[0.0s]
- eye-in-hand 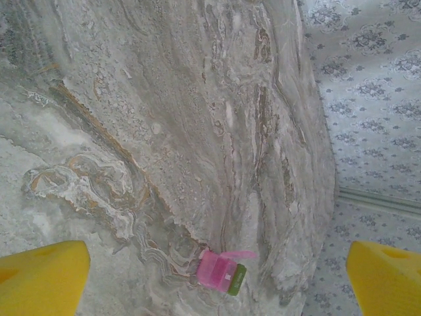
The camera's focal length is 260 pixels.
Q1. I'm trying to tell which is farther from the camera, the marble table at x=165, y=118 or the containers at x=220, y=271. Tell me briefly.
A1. It's the containers.

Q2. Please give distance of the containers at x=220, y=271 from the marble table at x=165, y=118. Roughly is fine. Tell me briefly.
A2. About 21cm.

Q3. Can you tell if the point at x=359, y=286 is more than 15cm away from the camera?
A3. no

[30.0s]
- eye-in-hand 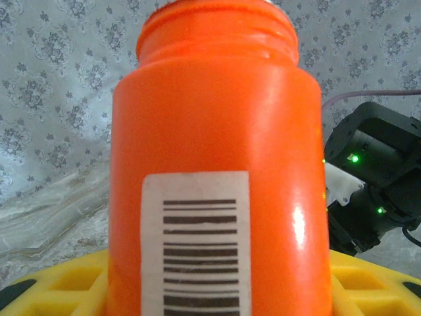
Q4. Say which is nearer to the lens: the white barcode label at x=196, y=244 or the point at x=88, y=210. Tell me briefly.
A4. The white barcode label at x=196, y=244 is nearer.

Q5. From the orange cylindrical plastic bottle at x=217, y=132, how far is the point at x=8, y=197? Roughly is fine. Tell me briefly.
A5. Looks like 56cm.

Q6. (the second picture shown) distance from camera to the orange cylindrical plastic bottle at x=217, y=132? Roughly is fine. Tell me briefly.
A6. I'd estimate 5cm.

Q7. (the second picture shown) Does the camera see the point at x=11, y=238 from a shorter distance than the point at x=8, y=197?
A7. yes

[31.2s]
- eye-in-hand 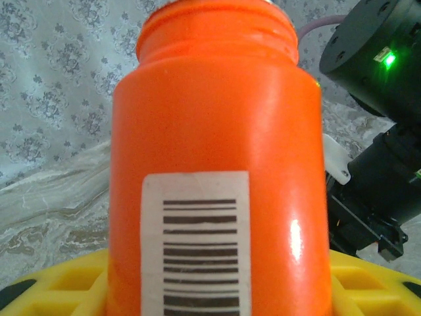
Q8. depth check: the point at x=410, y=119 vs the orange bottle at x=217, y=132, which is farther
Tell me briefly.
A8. The point at x=410, y=119 is further.

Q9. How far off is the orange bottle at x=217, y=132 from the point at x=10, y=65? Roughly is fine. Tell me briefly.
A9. My estimate is 47cm.

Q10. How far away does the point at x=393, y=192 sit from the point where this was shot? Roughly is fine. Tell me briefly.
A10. 17cm or so.

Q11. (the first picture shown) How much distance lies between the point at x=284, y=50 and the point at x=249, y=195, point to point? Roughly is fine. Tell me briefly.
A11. Somewhere around 24cm.

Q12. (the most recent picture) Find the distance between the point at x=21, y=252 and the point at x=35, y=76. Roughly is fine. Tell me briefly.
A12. Around 27cm, point to point.

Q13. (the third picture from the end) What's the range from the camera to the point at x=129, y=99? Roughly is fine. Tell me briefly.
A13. Looks like 21cm.

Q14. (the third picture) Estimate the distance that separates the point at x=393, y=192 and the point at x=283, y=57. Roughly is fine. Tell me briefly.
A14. I'd say 16cm.

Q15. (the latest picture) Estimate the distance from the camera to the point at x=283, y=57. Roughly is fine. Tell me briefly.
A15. I'd estimate 6cm.

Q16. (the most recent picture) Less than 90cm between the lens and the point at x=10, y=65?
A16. yes

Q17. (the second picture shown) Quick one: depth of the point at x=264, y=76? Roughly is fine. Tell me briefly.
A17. That's 5cm.

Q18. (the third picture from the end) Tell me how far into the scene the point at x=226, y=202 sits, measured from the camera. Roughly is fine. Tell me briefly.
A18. It's 35cm away.

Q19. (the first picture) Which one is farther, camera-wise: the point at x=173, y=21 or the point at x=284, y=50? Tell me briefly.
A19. The point at x=284, y=50 lies farther out.

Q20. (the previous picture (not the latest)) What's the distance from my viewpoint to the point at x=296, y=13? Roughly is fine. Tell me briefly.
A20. About 64cm.

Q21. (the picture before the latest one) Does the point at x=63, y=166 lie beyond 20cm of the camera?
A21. yes

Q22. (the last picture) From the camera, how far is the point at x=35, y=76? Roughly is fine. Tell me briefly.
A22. The depth is 41cm.

